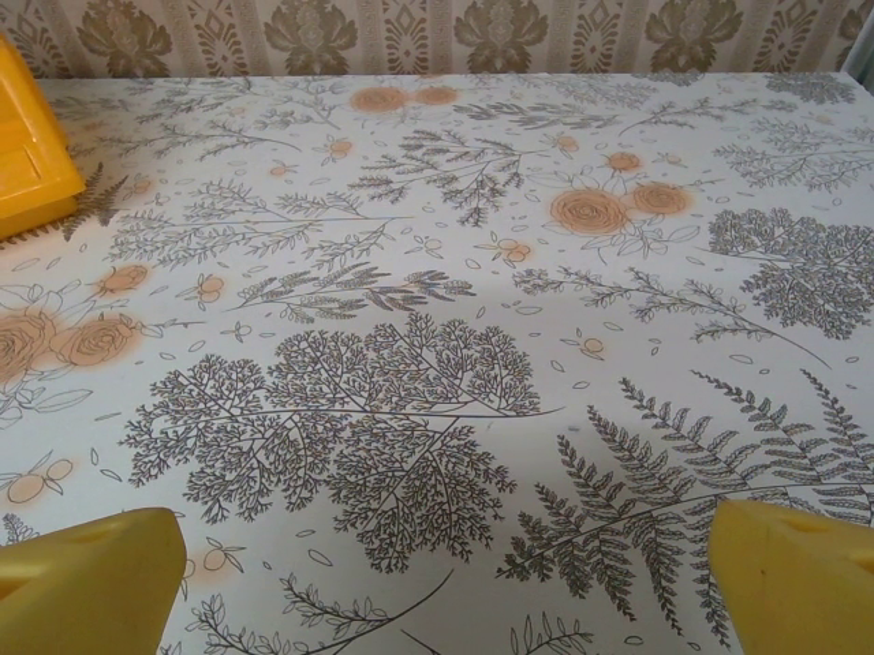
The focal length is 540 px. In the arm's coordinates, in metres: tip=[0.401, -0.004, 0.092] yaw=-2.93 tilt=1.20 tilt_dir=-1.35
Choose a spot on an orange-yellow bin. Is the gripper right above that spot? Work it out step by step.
Orange-yellow bin: pixel (41, 180)
Where the gripper would land: (454, 644)
Offset right in the image ≈ -0.193 m
Offset up in the image ≈ 0.191 m
Image right, in the arm's axes = (cos(yaw), sin(yaw)) = (cos(-2.93), sin(-2.93)) = (-0.978, -0.210)
Image up, in the arm's axes = (-sin(yaw), cos(yaw)) = (0.210, -0.978)
Move = offset right × image right + offset up × image up = -0.193 × (-0.978, -0.210) + 0.191 × (0.210, -0.978) = (0.229, -0.146) m
Target = tip + move = (0.401, -0.004) + (0.229, -0.146) = (0.630, -0.150) m
Distance to move = √(0.229² + (-0.146)²) = 0.272 m
Lined up (within 0.02 m)? 0.272 ≥ 0.02, so no
